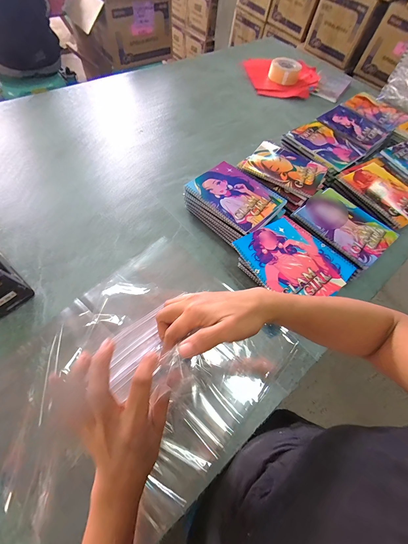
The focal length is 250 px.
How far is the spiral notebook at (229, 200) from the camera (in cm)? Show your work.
Endpoints: (198, 176), (266, 224)
Actual span ~ 19.9 cm
Apparent span = sqrt((266 - 198)**2 + (224 - 176)**2) = 83 px
Depth = focal length * actual span / apparent span = 250 * 19.9 / 83 = 59.9 cm
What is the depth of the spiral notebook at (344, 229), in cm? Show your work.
Endpoints: (308, 199), (382, 253)
Actual span ~ 21.5 cm
Apparent span = sqrt((382 - 308)**2 + (253 - 199)**2) = 92 px
Depth = focal length * actual span / apparent span = 250 * 21.5 / 92 = 58.4 cm
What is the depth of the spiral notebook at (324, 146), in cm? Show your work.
Endpoints: (283, 136), (364, 154)
Actual span ~ 24.8 cm
Apparent span = sqrt((364 - 283)**2 + (154 - 136)**2) = 83 px
Depth = focal length * actual span / apparent span = 250 * 24.8 / 83 = 74.7 cm
